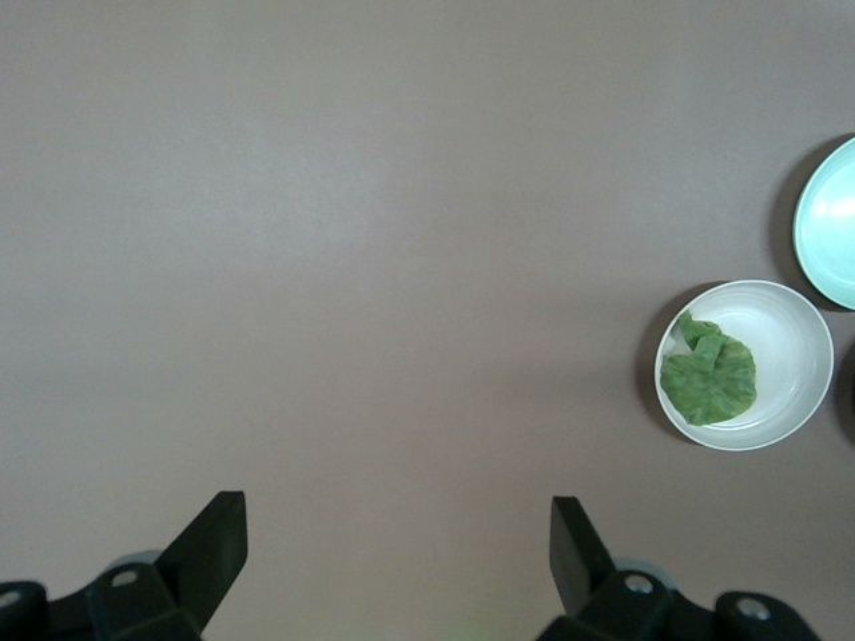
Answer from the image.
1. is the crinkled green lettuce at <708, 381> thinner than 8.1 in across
Yes
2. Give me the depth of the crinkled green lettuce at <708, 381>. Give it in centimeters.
58.7 cm, roughly.
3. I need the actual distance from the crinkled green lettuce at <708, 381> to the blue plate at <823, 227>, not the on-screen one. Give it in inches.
Best guess: 8.1 in.
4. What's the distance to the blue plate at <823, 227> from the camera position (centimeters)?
Around 56.3 cm.
